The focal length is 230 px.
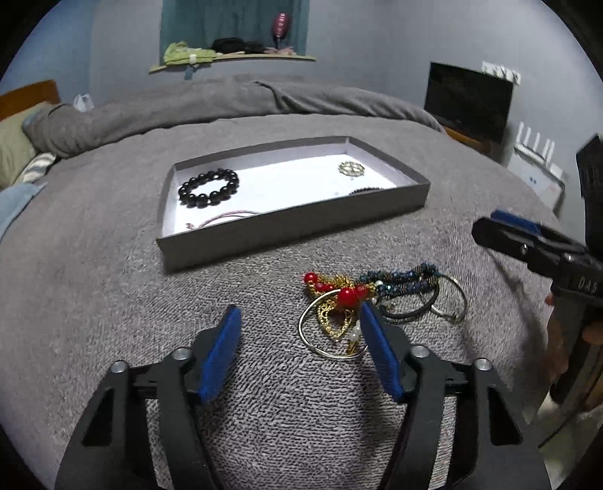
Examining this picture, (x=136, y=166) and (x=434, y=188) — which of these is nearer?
(x=434, y=188)

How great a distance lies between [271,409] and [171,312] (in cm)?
9.6

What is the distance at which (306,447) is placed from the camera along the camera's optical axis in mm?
82

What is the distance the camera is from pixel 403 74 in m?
1.610

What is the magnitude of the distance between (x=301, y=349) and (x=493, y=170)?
683 mm

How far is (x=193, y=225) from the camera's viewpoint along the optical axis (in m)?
0.224

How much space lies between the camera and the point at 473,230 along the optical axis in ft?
0.394

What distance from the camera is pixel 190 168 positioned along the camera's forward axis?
293 millimetres

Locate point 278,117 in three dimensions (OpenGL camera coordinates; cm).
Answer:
(-7.2, 40.8, -63.5)

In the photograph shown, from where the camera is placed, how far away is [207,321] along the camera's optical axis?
0.456ft

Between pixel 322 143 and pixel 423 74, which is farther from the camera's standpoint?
pixel 423 74

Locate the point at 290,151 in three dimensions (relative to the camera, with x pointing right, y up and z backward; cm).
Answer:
(-1.8, 15.5, -34.5)

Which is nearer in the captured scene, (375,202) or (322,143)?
(375,202)

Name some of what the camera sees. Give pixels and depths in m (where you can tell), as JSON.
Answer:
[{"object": "grey tray", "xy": [286, 230], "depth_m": 0.195}, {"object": "black bead bracelet", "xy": [209, 187]}, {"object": "gold brooch", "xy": [351, 168], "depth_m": 0.332}, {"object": "thin pink cord", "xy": [226, 218]}, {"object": "dark screen", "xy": [467, 100], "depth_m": 1.004}]

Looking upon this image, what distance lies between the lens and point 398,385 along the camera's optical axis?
0.201ft

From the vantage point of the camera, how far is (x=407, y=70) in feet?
5.036

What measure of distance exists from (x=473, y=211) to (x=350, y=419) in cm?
31.2

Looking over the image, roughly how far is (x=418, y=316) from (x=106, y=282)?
10.28 inches
